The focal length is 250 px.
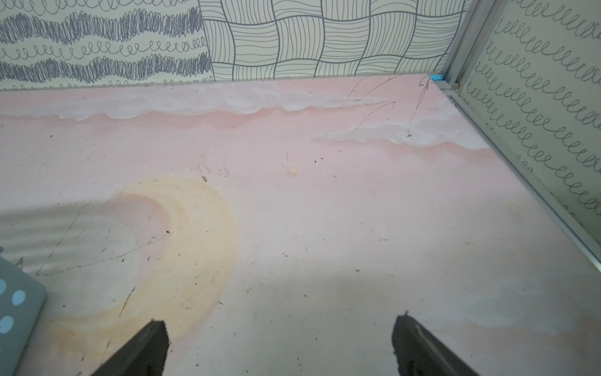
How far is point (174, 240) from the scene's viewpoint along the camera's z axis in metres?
0.196

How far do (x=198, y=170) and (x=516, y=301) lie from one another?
0.280 meters

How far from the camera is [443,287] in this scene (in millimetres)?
188

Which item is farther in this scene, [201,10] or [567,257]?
[201,10]

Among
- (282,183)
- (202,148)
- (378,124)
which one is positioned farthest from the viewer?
(378,124)

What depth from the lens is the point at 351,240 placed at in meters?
0.207

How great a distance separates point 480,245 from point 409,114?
0.576ft

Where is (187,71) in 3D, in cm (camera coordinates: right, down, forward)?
(-18.6, -17.6, 38.7)

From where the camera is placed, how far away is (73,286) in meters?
0.166

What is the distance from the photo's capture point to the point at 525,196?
0.249 m

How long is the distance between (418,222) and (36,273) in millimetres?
311

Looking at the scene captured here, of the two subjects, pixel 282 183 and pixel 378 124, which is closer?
pixel 282 183

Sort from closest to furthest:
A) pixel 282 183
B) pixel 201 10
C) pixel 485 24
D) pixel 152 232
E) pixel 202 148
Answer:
pixel 152 232 < pixel 282 183 < pixel 202 148 < pixel 201 10 < pixel 485 24

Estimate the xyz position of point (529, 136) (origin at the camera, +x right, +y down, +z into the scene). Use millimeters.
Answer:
(287, -60, 340)

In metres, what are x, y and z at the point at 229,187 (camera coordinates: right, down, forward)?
(-0.070, 0.000, 0.236)

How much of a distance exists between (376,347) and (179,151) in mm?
250

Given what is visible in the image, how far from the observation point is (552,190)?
0.317 m

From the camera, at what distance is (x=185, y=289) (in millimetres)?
173

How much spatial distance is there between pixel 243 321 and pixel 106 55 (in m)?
0.422

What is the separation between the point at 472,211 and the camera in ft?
0.768

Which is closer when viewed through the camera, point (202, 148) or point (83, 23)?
point (202, 148)

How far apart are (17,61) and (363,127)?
526mm

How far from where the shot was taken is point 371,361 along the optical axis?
6.09 inches
